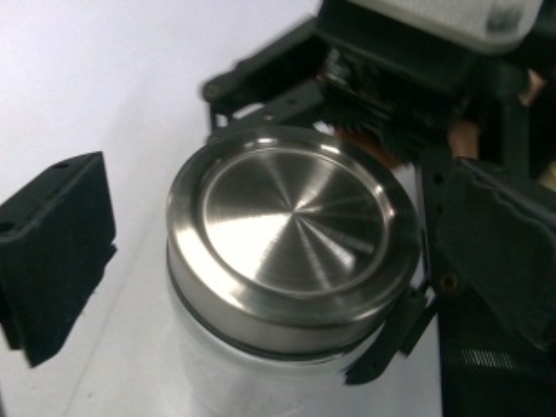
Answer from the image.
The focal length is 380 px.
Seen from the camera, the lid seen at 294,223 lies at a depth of 109 mm.
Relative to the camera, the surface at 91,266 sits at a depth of 83 mm.
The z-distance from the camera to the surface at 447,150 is 142 mm.
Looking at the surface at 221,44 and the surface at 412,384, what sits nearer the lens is the surface at 412,384.
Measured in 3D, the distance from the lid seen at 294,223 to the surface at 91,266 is 55 mm.
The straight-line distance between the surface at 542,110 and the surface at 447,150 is 109 mm.
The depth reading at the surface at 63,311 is 74 mm.
